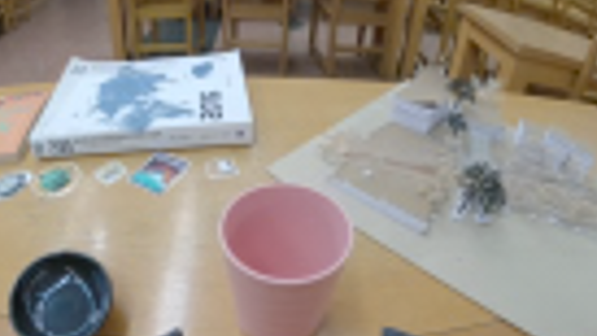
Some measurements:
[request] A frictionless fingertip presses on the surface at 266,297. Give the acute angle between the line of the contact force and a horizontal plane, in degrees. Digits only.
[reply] 6
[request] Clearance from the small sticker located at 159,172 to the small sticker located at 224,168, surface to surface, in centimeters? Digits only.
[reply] 2.4
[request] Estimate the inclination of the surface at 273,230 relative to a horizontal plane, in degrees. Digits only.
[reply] 81
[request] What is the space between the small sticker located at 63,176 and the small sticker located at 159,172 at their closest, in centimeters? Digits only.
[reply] 7.3
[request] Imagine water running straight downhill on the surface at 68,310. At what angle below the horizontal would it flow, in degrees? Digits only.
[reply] 2
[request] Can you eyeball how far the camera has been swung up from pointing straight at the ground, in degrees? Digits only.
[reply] 51
